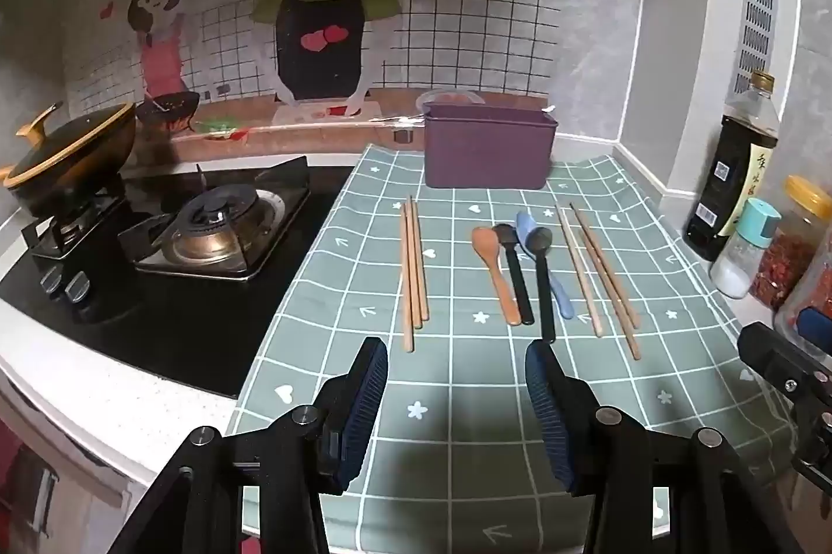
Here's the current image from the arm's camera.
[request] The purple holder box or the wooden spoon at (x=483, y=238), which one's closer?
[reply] the wooden spoon
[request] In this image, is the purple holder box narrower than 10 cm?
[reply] no
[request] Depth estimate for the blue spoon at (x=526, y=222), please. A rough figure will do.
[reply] about 41 cm
